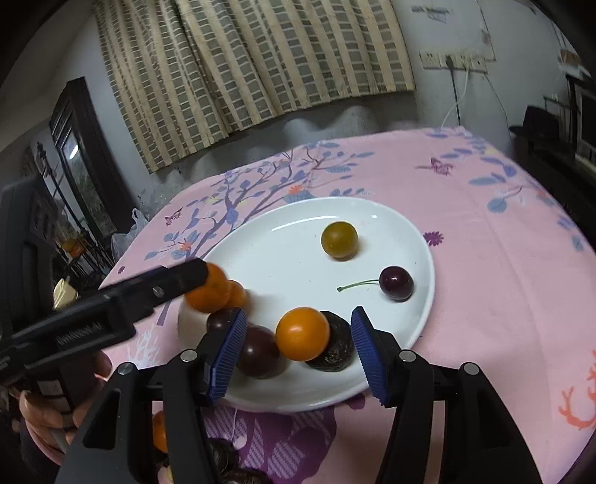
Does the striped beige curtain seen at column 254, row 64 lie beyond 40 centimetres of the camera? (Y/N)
Y
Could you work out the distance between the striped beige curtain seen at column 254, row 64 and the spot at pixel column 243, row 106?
19.9 centimetres or so.
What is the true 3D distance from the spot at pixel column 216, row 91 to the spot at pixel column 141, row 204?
About 109.3 centimetres.
